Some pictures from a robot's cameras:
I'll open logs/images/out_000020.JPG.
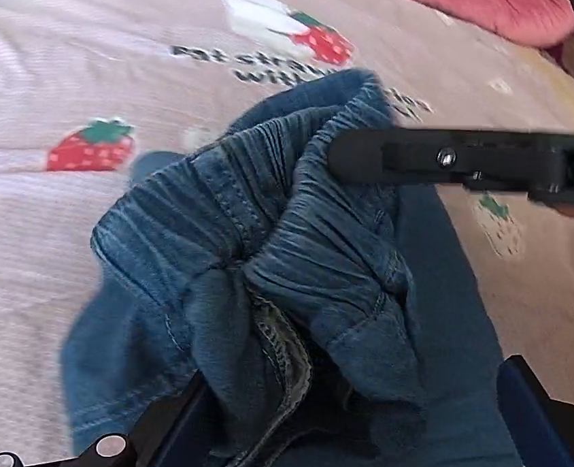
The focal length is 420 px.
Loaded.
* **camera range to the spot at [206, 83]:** 31.7 cm
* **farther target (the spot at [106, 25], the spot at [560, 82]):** the spot at [560, 82]
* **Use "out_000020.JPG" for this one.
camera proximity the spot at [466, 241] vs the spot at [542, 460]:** the spot at [542, 460]
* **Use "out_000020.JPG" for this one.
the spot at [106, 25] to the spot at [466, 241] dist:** 37.1 cm
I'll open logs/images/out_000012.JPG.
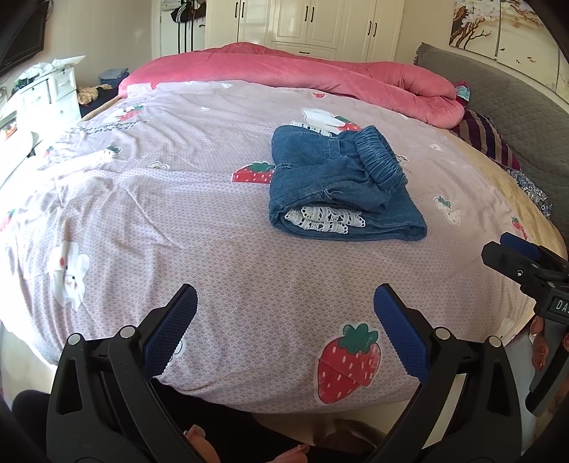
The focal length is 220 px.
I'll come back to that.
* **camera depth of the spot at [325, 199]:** 18.8 cm
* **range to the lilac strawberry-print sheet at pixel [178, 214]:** 22.3 cm
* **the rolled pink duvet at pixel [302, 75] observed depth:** 61.0 cm
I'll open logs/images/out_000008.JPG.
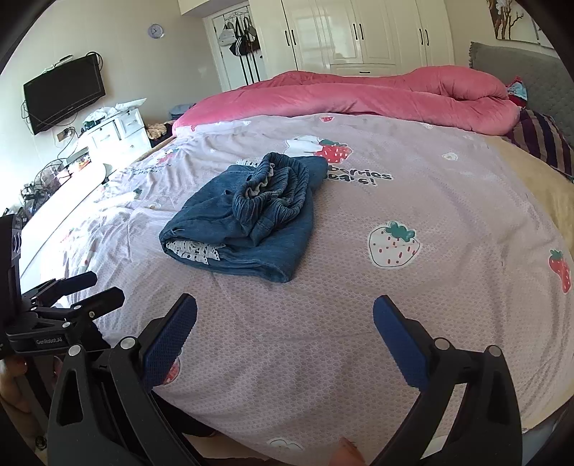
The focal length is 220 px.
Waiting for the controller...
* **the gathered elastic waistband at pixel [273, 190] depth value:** 24.4 cm
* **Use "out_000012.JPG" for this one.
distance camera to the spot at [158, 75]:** 59.4 cm
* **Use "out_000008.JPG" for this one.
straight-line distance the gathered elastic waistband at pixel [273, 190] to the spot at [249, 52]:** 347.9 cm
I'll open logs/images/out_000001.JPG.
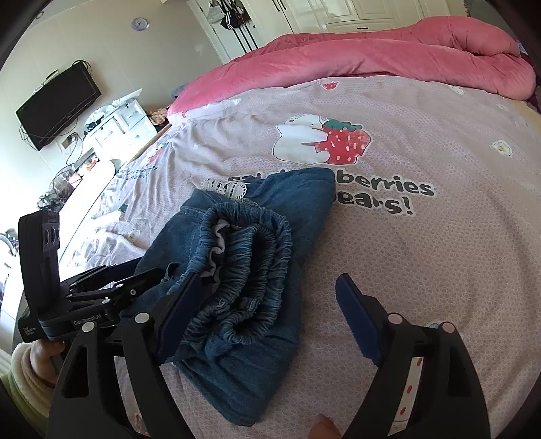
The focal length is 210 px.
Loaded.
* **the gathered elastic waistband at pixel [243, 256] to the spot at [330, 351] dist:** 8.8 cm
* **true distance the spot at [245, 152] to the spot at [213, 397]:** 33.3 cm
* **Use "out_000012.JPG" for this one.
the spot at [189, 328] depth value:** 14.7 cm
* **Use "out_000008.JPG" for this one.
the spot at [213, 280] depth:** 23.1 cm
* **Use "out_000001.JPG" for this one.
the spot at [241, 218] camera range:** 13.8 cm
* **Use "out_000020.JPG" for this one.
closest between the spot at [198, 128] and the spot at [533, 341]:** the spot at [533, 341]
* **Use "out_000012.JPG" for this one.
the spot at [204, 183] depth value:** 26.4 cm
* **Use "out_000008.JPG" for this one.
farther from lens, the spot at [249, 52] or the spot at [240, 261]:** the spot at [249, 52]
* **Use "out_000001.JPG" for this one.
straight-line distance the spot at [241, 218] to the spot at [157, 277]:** 10.5 cm
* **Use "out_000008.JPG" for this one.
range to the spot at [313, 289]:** 19.5 cm
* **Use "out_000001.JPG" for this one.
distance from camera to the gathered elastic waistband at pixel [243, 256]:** 12.9 cm
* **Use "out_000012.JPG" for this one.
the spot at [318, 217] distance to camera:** 20.5 cm
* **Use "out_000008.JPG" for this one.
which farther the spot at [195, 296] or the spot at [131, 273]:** the spot at [131, 273]
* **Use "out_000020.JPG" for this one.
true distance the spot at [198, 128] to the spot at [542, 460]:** 27.3 cm
